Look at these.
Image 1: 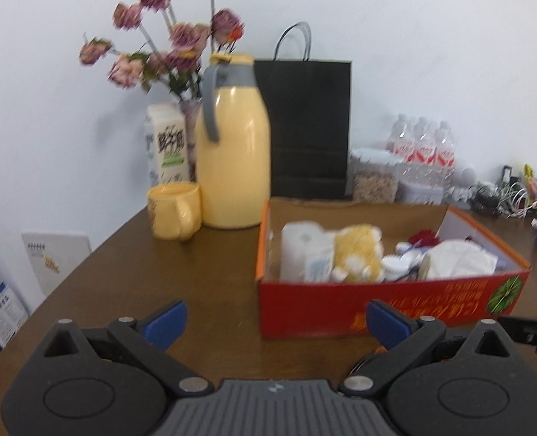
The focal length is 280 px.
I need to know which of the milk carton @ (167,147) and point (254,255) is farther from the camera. milk carton @ (167,147)
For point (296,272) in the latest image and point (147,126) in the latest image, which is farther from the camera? point (147,126) in the latest image
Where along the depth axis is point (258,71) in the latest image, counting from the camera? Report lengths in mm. 554
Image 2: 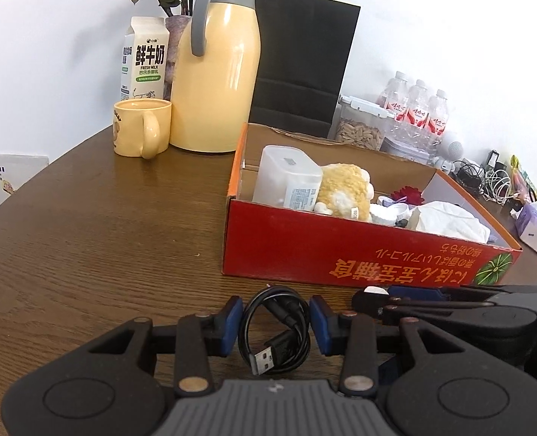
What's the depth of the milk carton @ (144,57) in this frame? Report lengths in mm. 425
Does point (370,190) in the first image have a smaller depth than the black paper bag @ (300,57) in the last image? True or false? false
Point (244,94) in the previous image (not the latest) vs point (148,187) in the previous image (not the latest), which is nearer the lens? point (244,94) in the previous image (not the latest)
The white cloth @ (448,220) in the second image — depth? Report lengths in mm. 276
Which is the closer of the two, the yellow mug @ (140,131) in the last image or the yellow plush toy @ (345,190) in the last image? yellow plush toy
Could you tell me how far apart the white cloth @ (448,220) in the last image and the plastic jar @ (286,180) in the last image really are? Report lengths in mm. 202
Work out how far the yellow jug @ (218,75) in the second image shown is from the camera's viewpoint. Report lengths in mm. 381
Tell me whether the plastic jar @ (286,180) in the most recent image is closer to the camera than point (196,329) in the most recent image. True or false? false
